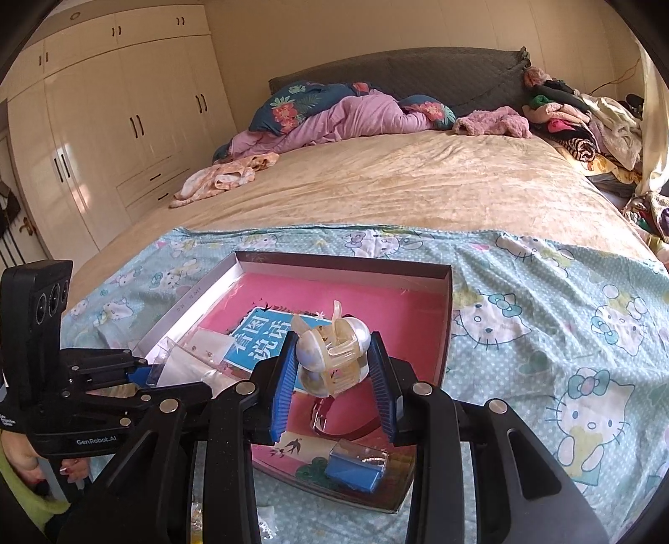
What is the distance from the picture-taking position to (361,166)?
75.8 cm

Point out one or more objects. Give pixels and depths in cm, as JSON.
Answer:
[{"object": "cartoon-cat blanket", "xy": [546, 336], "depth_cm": 17.6}, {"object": "little blue box", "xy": [356, 464], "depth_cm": 11.0}]

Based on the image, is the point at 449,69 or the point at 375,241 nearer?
the point at 375,241

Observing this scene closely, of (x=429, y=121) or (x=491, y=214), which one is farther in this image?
(x=429, y=121)

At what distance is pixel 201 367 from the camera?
15.4 centimetres

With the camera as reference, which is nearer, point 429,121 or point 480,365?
point 480,365

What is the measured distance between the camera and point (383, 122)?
1193 mm

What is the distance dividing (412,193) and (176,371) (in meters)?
0.512

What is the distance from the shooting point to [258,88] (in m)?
2.092

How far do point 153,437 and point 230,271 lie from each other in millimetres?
332

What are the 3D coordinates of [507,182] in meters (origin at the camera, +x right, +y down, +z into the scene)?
(0.419, -0.219, 0.496)

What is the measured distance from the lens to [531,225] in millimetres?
335

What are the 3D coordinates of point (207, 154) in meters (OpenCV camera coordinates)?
(-1.337, -1.239, 2.284)

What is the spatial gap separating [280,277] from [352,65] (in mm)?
2037

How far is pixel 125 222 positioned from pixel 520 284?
2.457m

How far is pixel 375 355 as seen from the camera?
0.104 m

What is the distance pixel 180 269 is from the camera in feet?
1.416

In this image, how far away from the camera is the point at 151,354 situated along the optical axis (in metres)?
0.242
